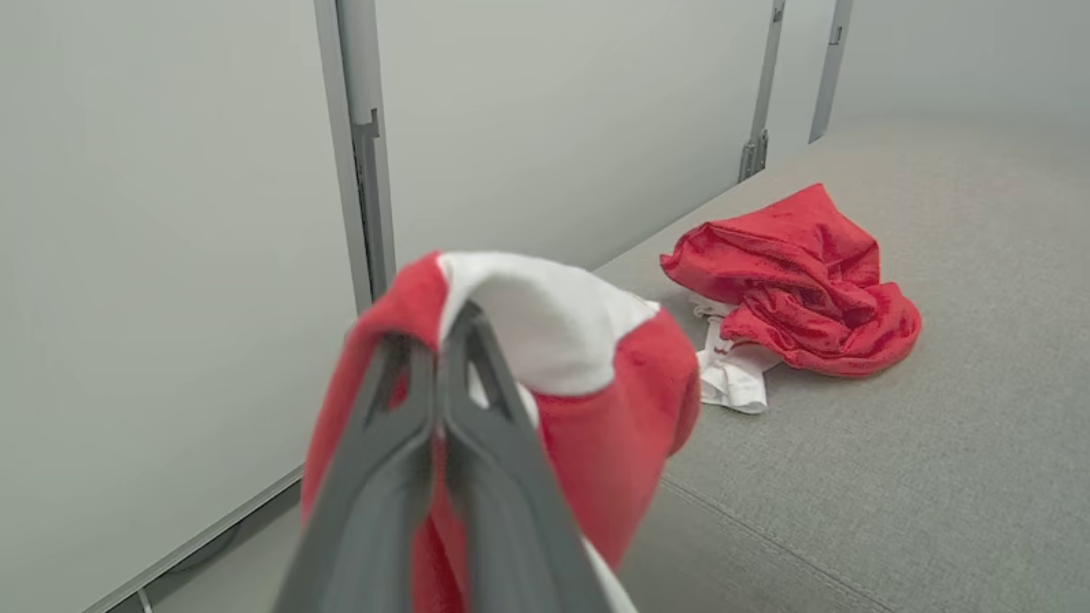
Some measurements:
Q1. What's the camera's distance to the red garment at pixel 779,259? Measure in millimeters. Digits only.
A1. 517

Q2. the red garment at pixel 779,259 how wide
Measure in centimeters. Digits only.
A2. 15.5

